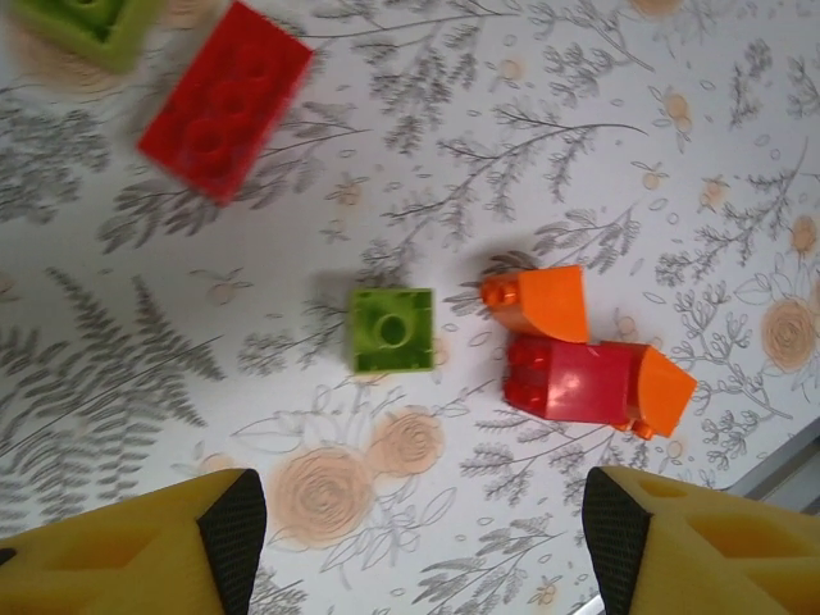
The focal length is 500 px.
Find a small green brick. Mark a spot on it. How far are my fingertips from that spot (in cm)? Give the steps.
Where the fingertips would meet: at (424, 490), depth: about 9.4 cm
Small green brick: at (391, 328), depth: about 19.0 cm
Forward = object depth - fingertip depth = 19.0 - 9.4 = 9.6 cm
Right of the fingertips: about -1.1 cm
Down from the fingertips: about -2.7 cm
Distance = sqrt(forward^2 + right^2 + down^2) = sqrt(9.6^2 + (-1.1)^2 + (-2.7)^2) = 10.0 cm
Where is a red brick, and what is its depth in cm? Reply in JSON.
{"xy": [570, 377], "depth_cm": 19.8}
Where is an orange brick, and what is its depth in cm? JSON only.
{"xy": [546, 303], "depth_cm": 19.6}
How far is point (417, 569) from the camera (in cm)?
21.3
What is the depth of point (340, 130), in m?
0.205
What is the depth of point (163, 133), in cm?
16.6
